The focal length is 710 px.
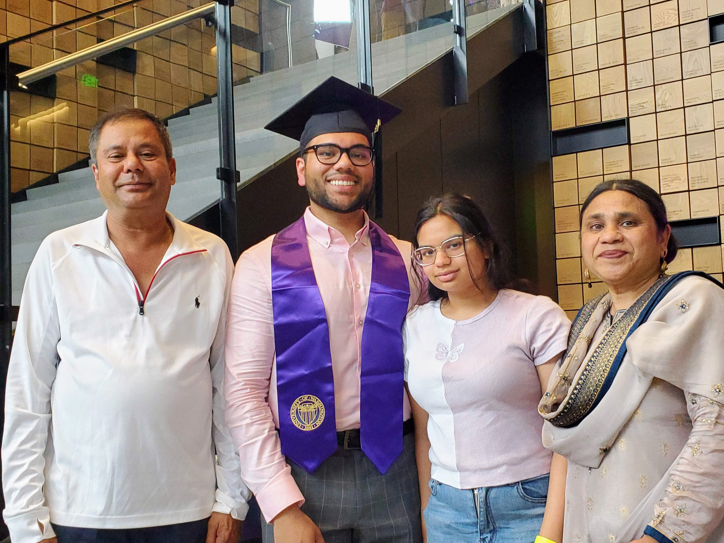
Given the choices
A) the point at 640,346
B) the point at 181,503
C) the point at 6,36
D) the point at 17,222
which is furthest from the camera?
the point at 6,36

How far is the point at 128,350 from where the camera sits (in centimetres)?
146

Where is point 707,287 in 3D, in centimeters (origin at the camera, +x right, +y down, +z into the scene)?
(58, 3, 120)

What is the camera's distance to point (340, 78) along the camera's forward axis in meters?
2.93

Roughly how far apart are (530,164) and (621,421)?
146 inches

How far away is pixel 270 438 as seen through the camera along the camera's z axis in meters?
1.54

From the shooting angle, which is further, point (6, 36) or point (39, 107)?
point (6, 36)

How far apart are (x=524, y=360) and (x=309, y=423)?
0.48m

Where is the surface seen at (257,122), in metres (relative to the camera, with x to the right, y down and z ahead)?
(-0.39, -0.56, 2.65)

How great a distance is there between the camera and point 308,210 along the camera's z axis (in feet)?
5.89

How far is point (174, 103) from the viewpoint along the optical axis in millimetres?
2660

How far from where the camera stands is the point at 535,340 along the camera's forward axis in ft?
4.86

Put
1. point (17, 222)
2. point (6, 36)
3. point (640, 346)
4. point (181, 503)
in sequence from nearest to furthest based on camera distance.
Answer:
point (640, 346), point (181, 503), point (17, 222), point (6, 36)

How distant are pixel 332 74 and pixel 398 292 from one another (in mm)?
1718

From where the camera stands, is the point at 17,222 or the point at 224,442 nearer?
the point at 224,442

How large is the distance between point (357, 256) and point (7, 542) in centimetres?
134

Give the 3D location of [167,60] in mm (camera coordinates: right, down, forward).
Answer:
(-749, -816, 2748)

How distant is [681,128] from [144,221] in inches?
119

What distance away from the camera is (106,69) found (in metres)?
2.63

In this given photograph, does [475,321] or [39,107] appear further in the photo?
[39,107]

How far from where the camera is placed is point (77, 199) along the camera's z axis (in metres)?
2.42

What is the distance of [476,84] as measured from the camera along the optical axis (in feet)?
13.1

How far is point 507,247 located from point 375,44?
1.99 m
